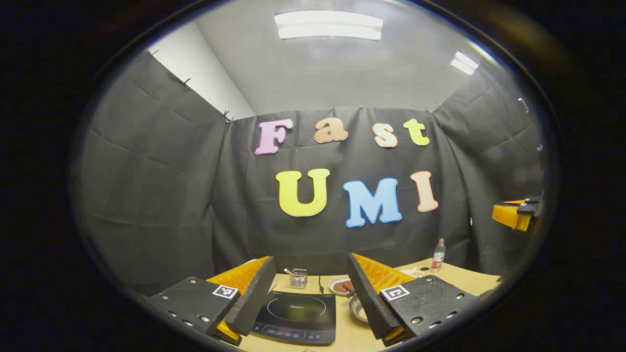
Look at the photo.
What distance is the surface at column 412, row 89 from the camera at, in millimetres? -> 1818 millimetres.
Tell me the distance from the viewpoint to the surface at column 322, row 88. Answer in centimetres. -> Depth: 216.0 centimetres.
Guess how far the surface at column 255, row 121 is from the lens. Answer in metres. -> Estimated at 1.255 metres.
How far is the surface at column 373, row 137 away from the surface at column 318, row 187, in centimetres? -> I'd say 60.7 centimetres.
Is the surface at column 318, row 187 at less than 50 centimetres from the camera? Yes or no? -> no
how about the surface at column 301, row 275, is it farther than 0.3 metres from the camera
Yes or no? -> yes
